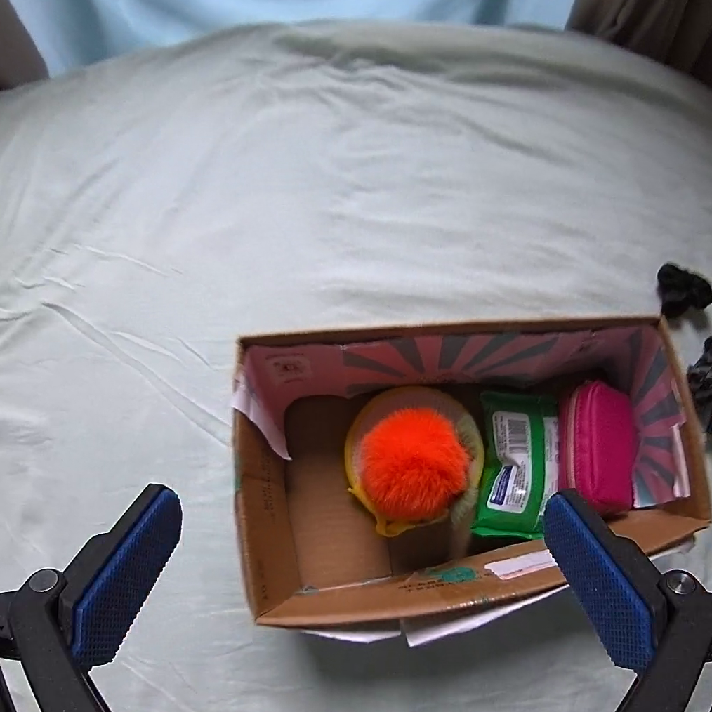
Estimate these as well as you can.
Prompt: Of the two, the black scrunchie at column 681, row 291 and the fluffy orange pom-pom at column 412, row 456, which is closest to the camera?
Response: fluffy orange pom-pom

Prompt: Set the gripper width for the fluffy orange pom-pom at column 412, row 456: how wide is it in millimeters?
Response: 68

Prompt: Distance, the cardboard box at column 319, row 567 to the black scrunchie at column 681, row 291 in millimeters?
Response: 452

